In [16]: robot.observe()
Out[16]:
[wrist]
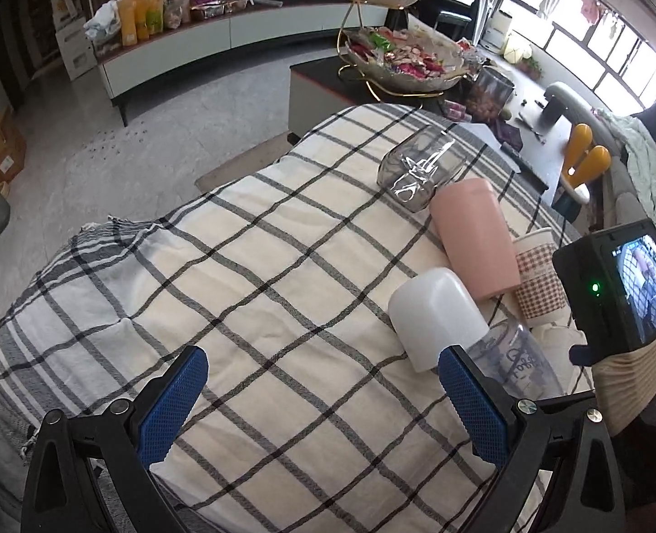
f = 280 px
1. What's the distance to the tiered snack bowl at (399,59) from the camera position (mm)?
485 millimetres
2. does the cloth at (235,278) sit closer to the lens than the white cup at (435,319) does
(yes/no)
No
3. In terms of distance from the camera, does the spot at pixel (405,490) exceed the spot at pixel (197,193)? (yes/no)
No
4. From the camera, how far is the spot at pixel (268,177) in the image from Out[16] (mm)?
283 millimetres
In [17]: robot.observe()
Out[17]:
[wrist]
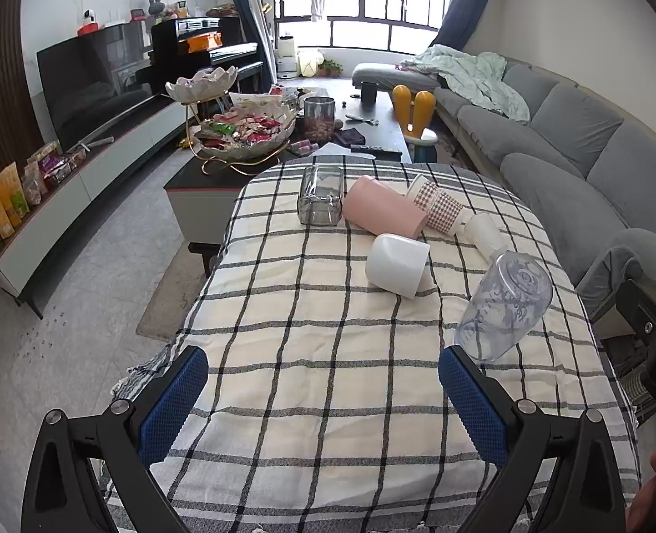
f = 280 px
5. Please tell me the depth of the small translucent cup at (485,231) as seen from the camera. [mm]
365 millimetres
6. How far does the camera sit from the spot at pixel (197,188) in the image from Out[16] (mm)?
860 millimetres
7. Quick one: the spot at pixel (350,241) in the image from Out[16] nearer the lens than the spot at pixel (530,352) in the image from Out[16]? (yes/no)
No
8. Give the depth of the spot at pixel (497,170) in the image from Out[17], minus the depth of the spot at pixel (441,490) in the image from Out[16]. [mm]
921 millimetres
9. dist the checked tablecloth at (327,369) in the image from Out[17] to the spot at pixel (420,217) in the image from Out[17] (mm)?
223 millimetres
